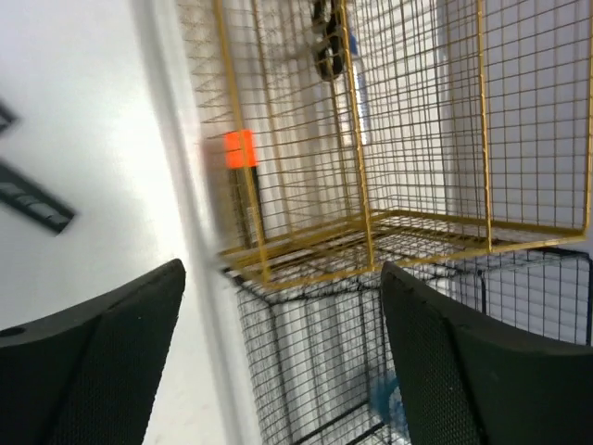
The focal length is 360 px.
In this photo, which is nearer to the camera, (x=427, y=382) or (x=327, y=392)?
(x=427, y=382)

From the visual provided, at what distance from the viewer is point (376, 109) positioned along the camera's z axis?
45.7 centimetres

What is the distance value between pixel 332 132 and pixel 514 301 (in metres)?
0.37

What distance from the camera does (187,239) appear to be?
35.4 centimetres

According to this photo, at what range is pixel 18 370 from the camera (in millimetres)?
62

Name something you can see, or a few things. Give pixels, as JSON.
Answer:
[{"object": "gold wire rack", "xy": [361, 140]}, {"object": "orange-capped highlighter", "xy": [240, 175]}]

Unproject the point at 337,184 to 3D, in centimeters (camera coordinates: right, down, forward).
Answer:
(4.9, -5.3, 43.7)

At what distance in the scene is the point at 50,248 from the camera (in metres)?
0.30

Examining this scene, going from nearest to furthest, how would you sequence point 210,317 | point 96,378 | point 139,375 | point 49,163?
point 96,378, point 139,375, point 49,163, point 210,317

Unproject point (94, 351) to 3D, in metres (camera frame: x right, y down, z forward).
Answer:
(-0.047, 0.029, 0.084)

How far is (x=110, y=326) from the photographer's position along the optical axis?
0.09m

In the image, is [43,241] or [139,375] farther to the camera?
[43,241]

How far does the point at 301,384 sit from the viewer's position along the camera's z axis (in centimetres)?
44.1

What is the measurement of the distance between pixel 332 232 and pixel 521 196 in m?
0.28

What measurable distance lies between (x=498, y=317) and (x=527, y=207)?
181mm

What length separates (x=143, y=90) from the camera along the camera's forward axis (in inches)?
12.60

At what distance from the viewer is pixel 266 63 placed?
375mm

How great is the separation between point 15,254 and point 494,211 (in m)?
0.57
